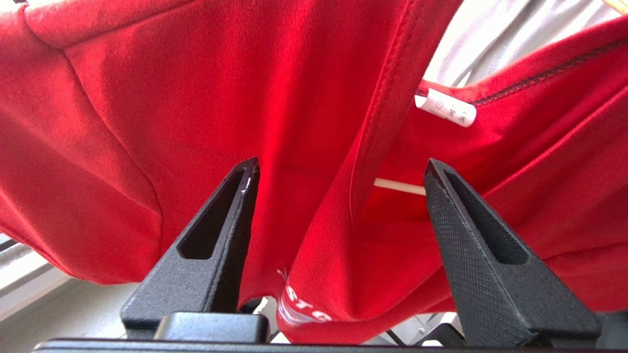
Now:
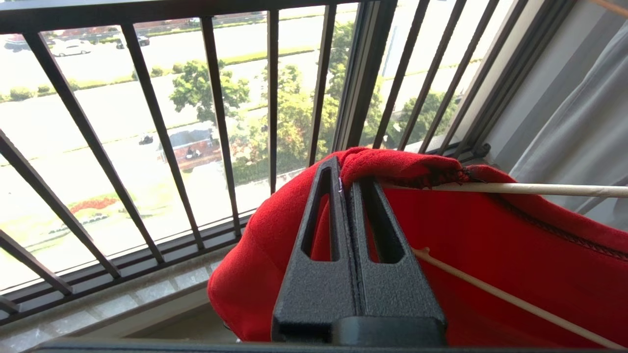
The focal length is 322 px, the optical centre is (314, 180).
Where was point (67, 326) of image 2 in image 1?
out of view
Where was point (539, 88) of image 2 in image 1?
out of view
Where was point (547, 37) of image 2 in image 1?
out of view
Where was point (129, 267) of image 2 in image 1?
out of view
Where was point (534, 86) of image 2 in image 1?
out of view
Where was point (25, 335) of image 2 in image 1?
out of view
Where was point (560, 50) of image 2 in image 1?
out of view
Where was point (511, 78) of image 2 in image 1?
out of view
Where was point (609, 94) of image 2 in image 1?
out of view
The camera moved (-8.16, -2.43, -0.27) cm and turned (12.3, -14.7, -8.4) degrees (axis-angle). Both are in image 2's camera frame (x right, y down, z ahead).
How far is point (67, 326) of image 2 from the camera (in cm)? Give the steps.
Match in image 1: out of view, so can't triangulate
Depth by eye ~ 95.2 cm
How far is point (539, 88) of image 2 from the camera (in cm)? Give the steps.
Match in image 1: out of view, so can't triangulate
Depth by eye ~ 132.8 cm
